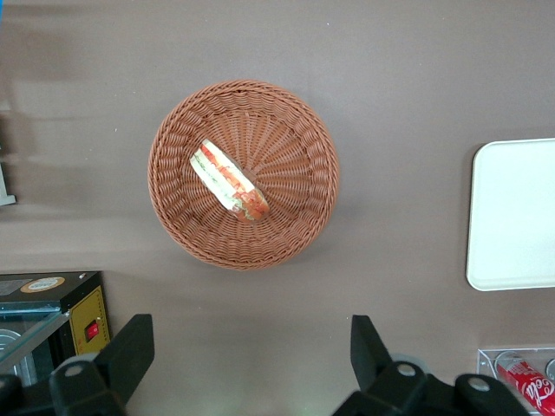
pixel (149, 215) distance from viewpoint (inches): 23
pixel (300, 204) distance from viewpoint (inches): 22
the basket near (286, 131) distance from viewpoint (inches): 21
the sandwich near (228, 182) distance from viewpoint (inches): 18
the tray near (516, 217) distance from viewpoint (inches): 23
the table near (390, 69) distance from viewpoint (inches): 21
